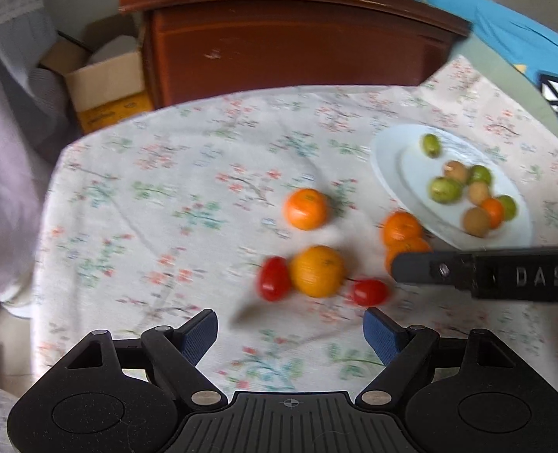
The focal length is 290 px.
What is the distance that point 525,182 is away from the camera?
0.981 ft

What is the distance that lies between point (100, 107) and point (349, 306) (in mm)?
466

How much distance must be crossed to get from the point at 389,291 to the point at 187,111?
0.288 metres

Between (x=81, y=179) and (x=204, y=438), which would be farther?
(x=81, y=179)

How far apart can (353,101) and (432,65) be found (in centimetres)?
17.5

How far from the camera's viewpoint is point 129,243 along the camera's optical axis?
203mm

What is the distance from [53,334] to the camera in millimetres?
146

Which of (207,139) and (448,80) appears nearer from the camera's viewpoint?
(207,139)

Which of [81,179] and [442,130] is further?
[442,130]

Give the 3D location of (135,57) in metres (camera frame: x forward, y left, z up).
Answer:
(0.341, 0.215, 0.254)

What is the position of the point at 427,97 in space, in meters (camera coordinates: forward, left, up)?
(0.401, -0.242, 0.218)

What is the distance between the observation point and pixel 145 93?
39.9 cm

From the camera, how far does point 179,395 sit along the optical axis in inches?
2.36

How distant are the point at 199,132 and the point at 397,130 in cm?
22.3

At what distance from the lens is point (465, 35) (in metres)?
0.320

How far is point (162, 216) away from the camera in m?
0.222

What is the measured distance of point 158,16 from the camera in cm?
22.5

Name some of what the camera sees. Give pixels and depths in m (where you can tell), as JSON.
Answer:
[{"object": "cardboard box", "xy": [105, 80], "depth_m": 0.342}, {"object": "orange", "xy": [318, 271], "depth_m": 0.172}, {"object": "blue cloth", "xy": [533, 53]}]
